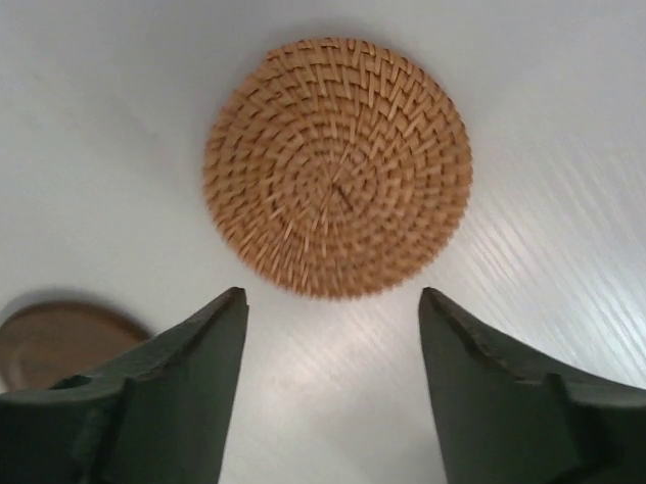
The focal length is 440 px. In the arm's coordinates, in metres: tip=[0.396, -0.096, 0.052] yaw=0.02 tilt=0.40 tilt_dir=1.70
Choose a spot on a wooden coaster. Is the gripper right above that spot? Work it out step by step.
Wooden coaster: pixel (338, 162)
Where the gripper would land: (337, 249)
Offset right in the picture ≈ 0.001 m
Offset up in the picture ≈ 0.036 m
Picture right, in the arm's axes = (cos(yaw), sin(yaw)) = (cos(0.02), sin(0.02)) = (1.000, 0.020)
Picture up, in the arm's axes = (-sin(yaw), cos(yaw)) = (-0.020, 1.000)
Move = offset right × picture right + offset up × picture up = 0.001 × (1.000, 0.020) + 0.036 × (-0.020, 1.000) = (0.000, 0.036) m
Target = tip + move = (0.396, -0.096) + (0.000, 0.036) = (0.396, -0.060) m
Distance to move = √(0.000² + 0.036²) = 0.036 m
Lined up (within 0.02 m)? 0.036 ≥ 0.02, so no
